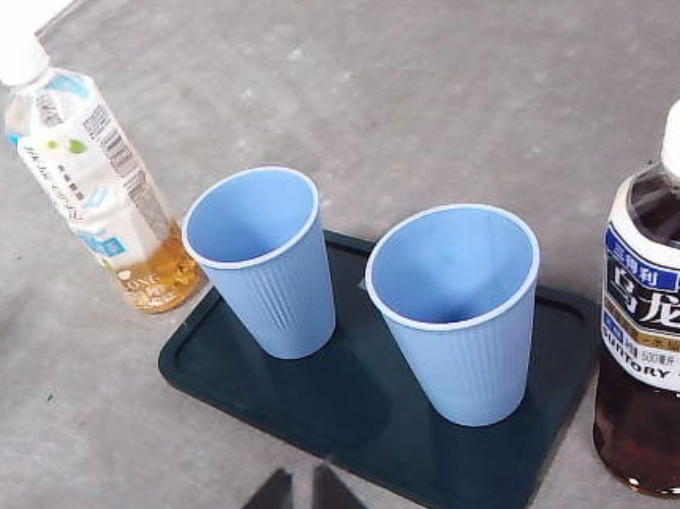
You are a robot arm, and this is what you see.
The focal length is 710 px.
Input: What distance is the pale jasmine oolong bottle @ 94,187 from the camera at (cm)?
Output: 44.9 cm
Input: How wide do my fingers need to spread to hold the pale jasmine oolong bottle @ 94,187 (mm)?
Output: 63 mm
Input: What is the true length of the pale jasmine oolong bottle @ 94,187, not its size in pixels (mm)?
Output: 205 mm
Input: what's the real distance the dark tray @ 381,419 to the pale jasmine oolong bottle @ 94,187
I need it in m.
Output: 0.230 m
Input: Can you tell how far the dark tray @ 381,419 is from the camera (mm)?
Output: 422 mm
